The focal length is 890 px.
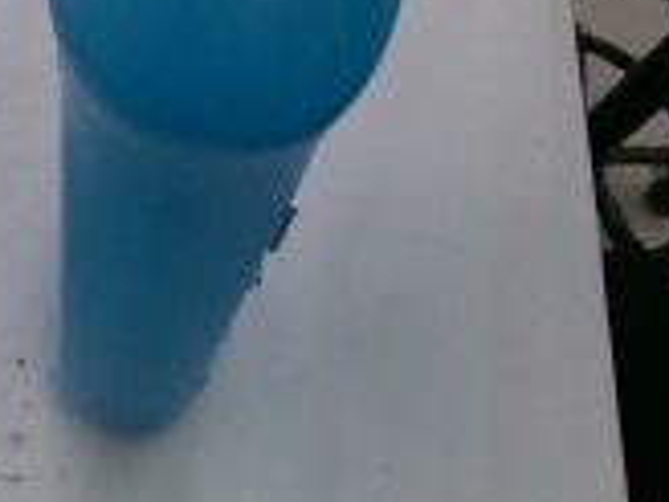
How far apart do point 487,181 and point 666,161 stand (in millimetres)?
862

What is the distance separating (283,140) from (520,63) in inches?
9.76

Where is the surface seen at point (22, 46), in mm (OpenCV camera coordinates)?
(-106, -69, 287)

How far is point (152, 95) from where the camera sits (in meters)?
0.11

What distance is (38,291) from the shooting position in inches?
10.02

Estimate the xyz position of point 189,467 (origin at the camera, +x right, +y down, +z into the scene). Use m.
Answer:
(-0.041, 0.061, 0.248)

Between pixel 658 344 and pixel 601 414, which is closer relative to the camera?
pixel 601 414

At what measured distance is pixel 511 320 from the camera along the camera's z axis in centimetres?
29.9

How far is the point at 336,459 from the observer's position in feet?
0.86

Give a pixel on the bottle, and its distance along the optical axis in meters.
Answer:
(206, 124), 0.114 meters

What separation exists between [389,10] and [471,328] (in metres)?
0.18

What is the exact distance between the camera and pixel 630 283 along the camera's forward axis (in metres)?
0.44

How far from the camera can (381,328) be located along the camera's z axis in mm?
283

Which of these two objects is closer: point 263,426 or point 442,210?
point 263,426

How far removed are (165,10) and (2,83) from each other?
0.640 ft

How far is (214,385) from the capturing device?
259 mm

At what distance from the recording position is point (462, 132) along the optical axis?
0.33 metres

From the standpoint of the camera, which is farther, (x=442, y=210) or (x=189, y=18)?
(x=442, y=210)
